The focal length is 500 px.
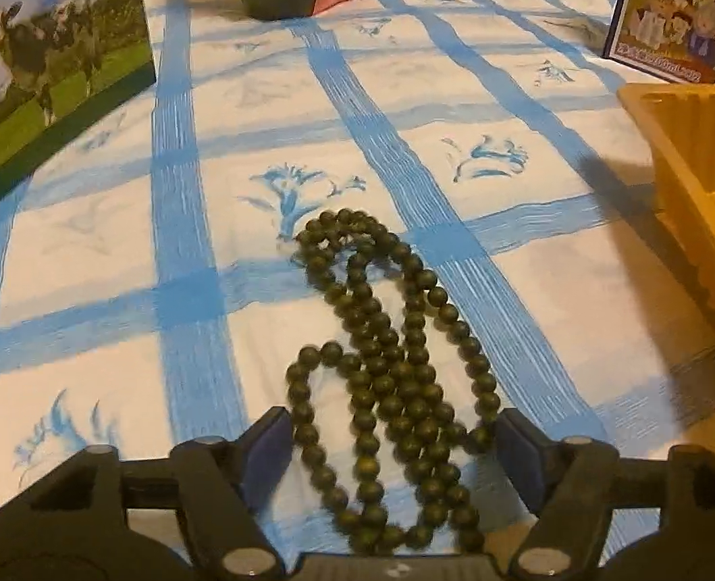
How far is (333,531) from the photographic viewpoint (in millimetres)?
139

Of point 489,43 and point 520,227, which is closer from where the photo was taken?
point 520,227

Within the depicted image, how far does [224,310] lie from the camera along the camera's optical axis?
19.7 cm

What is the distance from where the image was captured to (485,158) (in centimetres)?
27.3

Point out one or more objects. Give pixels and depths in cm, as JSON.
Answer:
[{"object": "blue-checked tabletop", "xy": [94, 245], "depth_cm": 22.4}]

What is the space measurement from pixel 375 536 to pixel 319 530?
17 mm

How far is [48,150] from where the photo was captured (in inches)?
10.91

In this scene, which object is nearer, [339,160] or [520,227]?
[520,227]

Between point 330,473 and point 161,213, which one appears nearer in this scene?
point 330,473

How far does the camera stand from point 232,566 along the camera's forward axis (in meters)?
0.059

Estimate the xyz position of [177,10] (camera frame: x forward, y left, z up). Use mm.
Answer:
(467, 203, 305)

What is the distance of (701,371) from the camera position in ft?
0.573

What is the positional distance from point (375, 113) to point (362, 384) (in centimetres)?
19.7

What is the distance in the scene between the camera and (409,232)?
0.757ft

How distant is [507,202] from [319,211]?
9.5cm

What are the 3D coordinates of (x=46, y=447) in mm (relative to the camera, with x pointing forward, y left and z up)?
(154, 116, -57)

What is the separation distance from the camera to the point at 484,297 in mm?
204

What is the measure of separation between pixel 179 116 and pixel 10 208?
0.413 ft
